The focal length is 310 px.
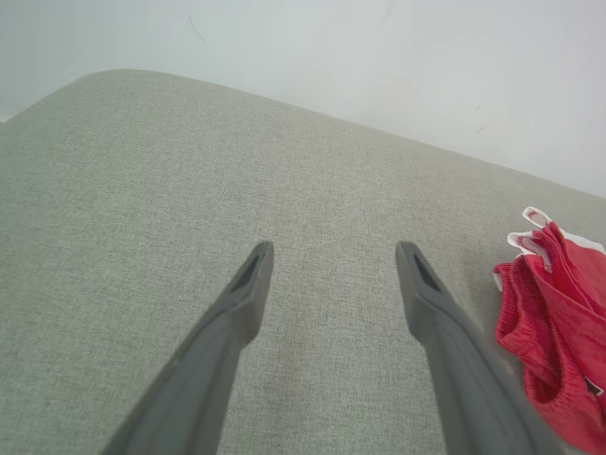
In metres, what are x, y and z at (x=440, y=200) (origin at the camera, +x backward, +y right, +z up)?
(-0.320, 0.149, 0.030)

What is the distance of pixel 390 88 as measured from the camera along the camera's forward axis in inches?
21.45

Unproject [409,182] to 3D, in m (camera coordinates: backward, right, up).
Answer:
(-0.330, 0.119, 0.050)

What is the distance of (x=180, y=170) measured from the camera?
27.3 centimetres

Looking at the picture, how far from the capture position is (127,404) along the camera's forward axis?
16.0cm

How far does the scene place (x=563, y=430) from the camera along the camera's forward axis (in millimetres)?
177

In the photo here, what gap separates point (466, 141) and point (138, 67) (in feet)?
2.136

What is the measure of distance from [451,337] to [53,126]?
0.376 m

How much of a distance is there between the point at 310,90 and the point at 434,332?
56.6 cm

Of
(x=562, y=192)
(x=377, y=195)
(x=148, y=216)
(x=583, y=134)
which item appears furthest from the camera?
(x=583, y=134)

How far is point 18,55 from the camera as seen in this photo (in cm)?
57.2

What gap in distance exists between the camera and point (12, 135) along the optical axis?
0.287 meters

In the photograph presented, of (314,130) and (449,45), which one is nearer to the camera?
(314,130)

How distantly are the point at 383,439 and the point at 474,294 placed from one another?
13.5 centimetres

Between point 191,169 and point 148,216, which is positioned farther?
point 191,169

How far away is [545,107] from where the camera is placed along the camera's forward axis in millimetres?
533

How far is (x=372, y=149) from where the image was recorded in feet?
1.216

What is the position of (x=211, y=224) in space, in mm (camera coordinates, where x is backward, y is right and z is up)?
(-239, -69, 3)

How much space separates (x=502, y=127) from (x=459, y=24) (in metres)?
0.223

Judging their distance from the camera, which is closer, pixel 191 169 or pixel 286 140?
pixel 191 169

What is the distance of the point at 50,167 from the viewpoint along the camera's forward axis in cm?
25.6

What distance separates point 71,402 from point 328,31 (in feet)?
1.828

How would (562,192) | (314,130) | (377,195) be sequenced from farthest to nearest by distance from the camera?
(562,192) > (314,130) > (377,195)
